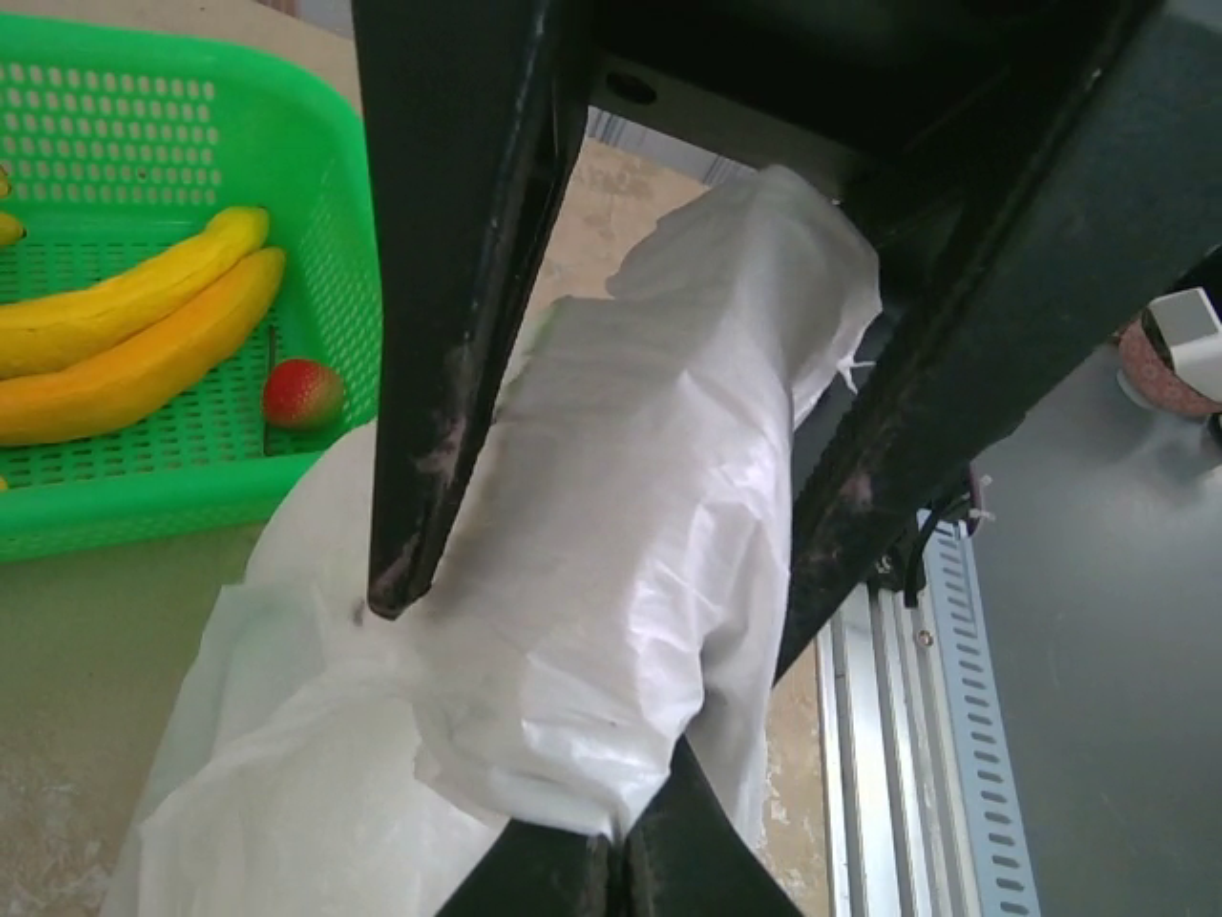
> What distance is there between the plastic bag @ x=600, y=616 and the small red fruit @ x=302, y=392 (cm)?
32.7 cm
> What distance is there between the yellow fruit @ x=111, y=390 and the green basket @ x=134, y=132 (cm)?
15.3 cm
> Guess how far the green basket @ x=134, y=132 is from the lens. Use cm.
Looks like 38.5 cm.
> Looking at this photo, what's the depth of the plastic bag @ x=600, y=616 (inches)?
I'd say 2.8 in.
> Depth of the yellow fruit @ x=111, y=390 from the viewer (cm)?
I'd say 32.8 cm.
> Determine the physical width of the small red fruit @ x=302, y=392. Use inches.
Approximately 1.5 in.
